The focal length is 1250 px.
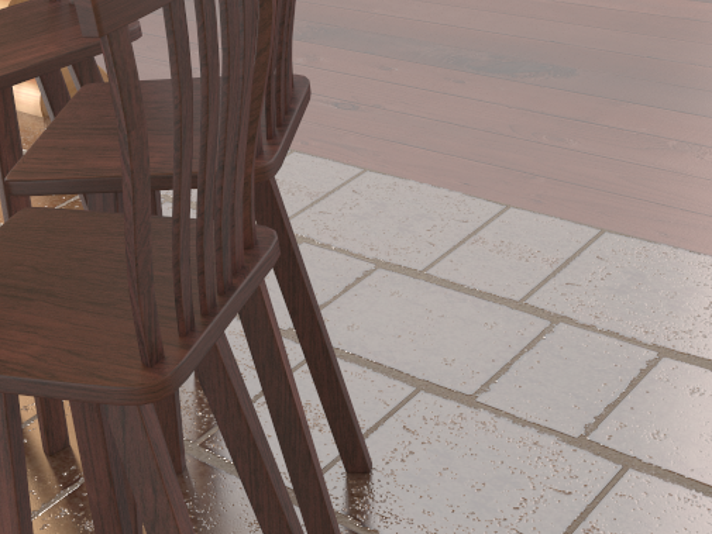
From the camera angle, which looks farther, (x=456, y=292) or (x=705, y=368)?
(x=456, y=292)

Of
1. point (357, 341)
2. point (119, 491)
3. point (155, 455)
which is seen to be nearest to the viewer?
point (155, 455)

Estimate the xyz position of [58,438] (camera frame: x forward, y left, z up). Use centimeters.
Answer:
(274, 64, -37)

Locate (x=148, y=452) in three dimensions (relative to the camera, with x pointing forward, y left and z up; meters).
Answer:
(1.56, 0.26, -0.23)

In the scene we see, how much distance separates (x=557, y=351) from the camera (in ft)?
9.36

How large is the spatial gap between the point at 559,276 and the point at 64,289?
1.76 m

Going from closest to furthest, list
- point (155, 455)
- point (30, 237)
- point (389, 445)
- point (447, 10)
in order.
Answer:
point (155, 455)
point (30, 237)
point (389, 445)
point (447, 10)

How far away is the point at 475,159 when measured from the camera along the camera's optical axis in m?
3.77

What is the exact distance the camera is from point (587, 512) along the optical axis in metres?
2.38

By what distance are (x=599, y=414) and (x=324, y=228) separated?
3.71 ft

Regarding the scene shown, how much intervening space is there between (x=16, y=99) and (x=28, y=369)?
128 inches

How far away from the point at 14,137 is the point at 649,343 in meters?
1.45

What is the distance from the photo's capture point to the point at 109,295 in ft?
5.20

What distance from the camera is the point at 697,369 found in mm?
2730

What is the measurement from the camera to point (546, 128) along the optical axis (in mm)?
3902

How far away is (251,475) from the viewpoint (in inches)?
72.3

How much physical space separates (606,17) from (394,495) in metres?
2.76

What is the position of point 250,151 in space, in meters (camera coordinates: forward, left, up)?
(1.59, 0.13, 0.15)

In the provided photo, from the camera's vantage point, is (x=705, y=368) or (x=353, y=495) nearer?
(x=353, y=495)

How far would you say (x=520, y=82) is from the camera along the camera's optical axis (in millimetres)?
4248

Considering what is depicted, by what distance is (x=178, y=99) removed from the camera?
130 cm

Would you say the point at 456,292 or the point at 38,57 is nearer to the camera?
the point at 38,57

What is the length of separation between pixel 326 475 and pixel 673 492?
0.69 metres
